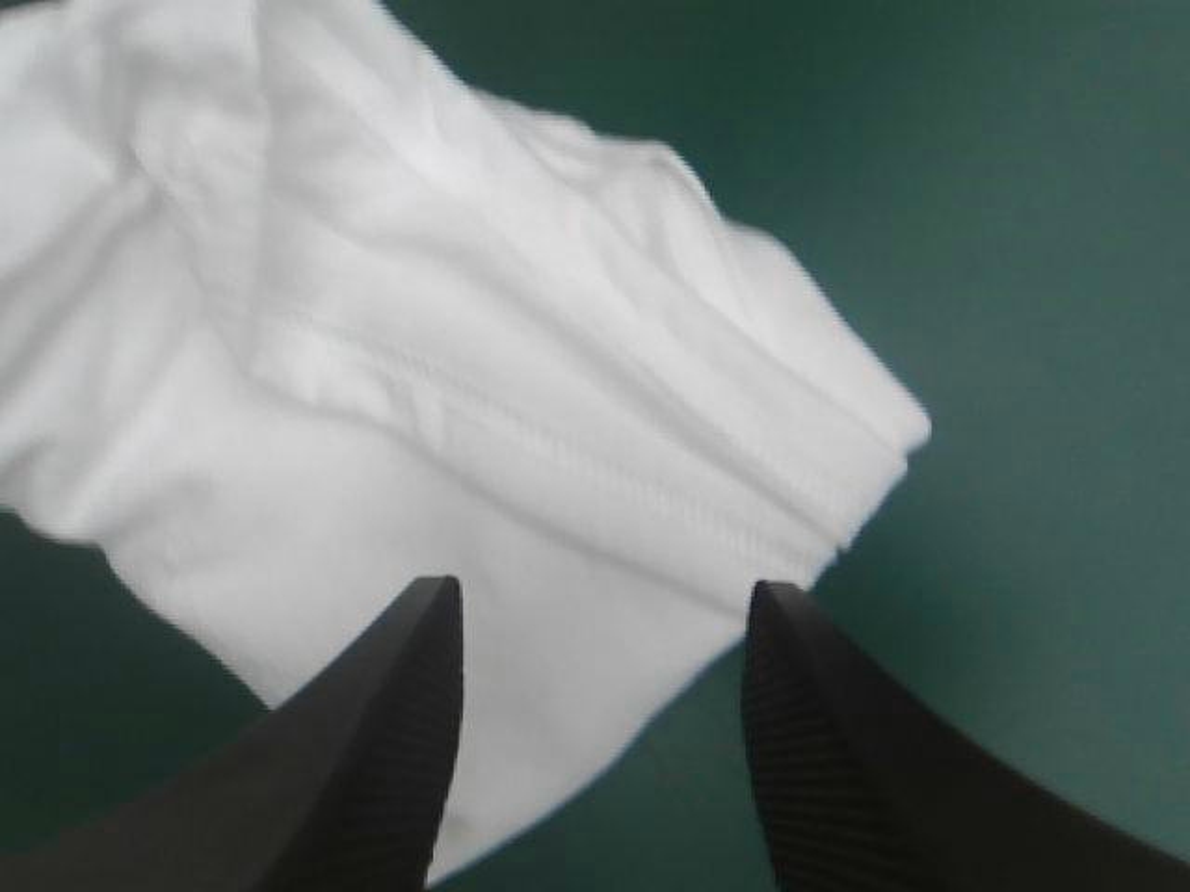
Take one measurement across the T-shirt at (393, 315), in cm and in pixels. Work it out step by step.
Actual span ≈ 15.8 cm
Opposite edges: (145, 603), (564, 118)
Span in the image = √((564 - 145)² + (603 - 118)²) = 641 px
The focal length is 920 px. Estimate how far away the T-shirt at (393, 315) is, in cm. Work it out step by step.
Distance from the camera = focal length · actual span / span in the image = 920 · 15.8 / 641 = 22.7 cm
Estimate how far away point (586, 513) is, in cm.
20.8
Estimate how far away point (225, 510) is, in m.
0.227
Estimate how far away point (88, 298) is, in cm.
23.9
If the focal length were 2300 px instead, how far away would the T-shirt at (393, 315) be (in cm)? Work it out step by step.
Distance from the camera = focal length · actual span / span in the image = 2300 · 15.8 / 641 = 56.7 cm
